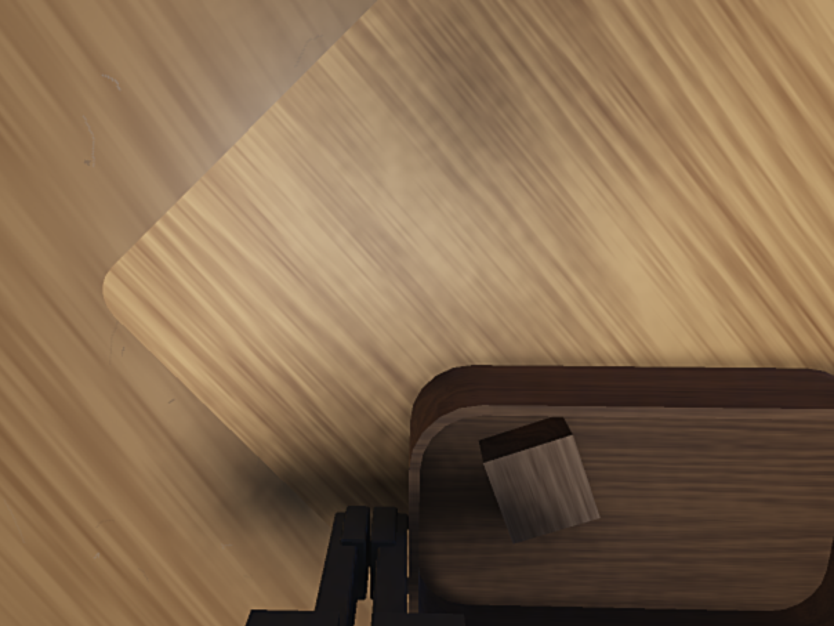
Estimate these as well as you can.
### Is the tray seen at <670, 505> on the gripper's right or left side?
right

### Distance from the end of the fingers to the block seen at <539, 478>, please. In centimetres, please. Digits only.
4.7

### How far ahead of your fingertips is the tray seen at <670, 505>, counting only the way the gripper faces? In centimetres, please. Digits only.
1.3

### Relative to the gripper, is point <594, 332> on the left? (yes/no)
No

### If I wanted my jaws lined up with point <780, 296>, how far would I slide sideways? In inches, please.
right: 4.2

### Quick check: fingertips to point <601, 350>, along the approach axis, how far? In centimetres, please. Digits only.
1.5

